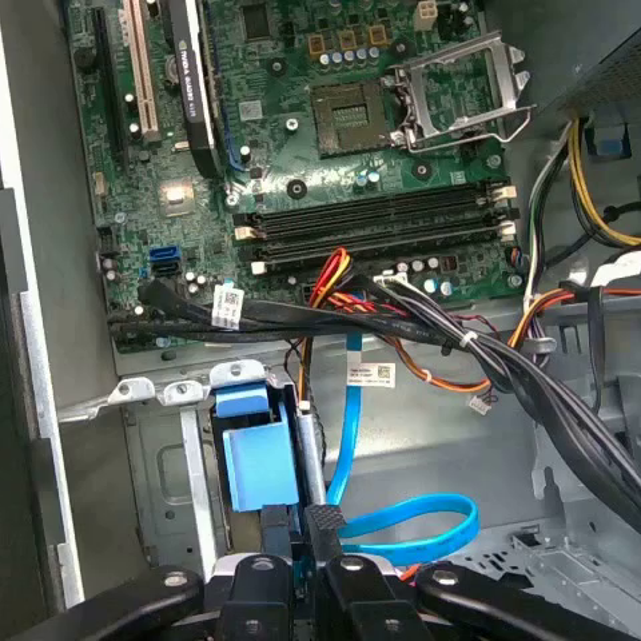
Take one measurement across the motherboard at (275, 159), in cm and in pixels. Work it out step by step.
Actual size ≈ 24.5 cm
Endpoints: (88, 159), (504, 159)
Apparent size = 504 - 88 = 416 px
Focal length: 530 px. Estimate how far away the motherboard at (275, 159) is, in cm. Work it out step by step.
Distance = focal length * actual size / apparent size = 530 * 24.5 / 416 = 31.2 cm
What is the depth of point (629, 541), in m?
0.259
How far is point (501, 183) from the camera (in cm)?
30.1
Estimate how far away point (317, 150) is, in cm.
31.3
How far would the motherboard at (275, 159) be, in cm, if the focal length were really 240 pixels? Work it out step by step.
Distance = focal length * actual size / apparent size = 240 * 24.5 / 416 = 14.1 cm
